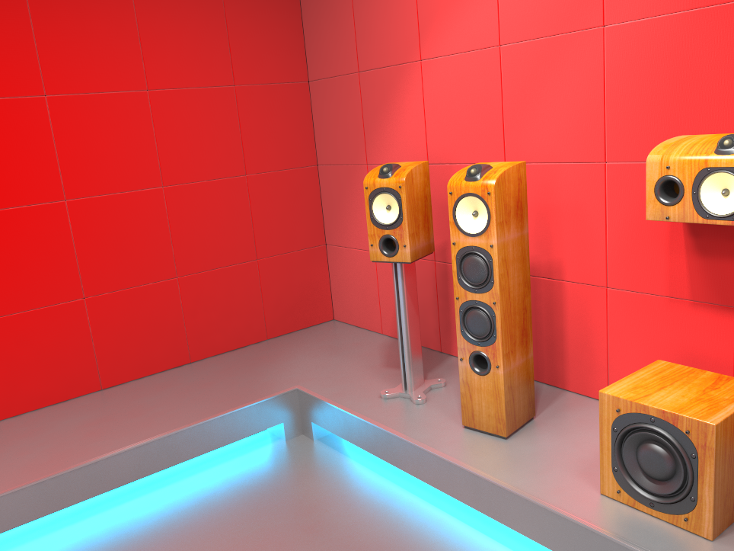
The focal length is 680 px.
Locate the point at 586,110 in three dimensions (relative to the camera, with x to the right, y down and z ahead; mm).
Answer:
(854, -639, 2637)

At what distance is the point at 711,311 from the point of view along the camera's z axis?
2414 millimetres

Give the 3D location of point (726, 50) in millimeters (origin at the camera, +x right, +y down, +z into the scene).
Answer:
(1161, -725, 2194)

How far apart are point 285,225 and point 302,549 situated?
2.11 m

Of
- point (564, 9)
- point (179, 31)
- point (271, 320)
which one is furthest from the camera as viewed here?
point (271, 320)

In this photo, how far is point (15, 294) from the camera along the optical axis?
322 cm

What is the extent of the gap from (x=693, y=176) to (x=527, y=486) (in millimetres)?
1139

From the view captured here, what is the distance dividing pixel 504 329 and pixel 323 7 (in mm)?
2262

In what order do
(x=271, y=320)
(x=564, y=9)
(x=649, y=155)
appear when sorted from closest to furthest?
1. (x=649, y=155)
2. (x=564, y=9)
3. (x=271, y=320)

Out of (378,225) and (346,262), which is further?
(346,262)

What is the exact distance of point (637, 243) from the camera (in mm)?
2584

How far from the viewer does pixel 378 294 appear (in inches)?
156

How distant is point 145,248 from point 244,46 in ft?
4.12

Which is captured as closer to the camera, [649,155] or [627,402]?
[627,402]

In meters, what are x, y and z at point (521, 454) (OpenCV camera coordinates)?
(0.57, 0.66, 2.49)

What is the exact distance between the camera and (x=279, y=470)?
9.97ft

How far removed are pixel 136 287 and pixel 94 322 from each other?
28 centimetres

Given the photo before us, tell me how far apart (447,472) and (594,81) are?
1.58 meters

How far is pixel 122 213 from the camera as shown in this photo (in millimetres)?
3483

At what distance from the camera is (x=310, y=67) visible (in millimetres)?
4023

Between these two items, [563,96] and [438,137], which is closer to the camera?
[563,96]

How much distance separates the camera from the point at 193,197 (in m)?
3.71

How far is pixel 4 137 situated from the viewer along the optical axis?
3.11m
